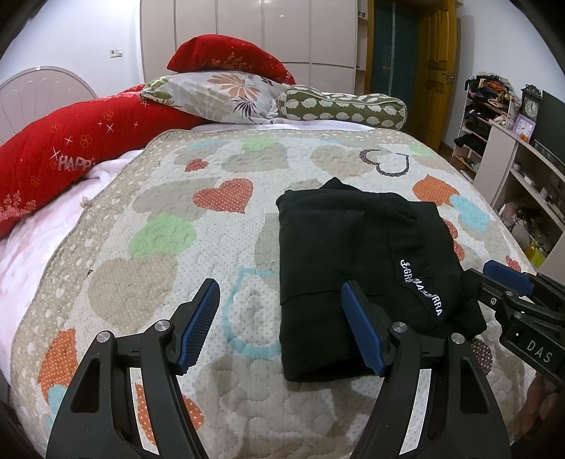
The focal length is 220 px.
What's the z-distance of the spot at pixel (225, 242) from the camera? Roughly is fine.
0.24 meters.
Which is the more faraway one, the spot at pixel (301, 258) or the green bolster at (342, 108)?
The green bolster at (342, 108).
Estimate the true distance between the heart-patterned quilt at (211, 226) and the spot at pixel (301, 258). Roughly is fine.
0.14 meters.
does the floral pillow at (219, 95) sit closer to the lens than the heart-patterned quilt at (211, 226) does
No.
how far is the floral pillow at (219, 95) from the green bolster at (342, 108) in real life
Roughly is fine.
0.36 meters.
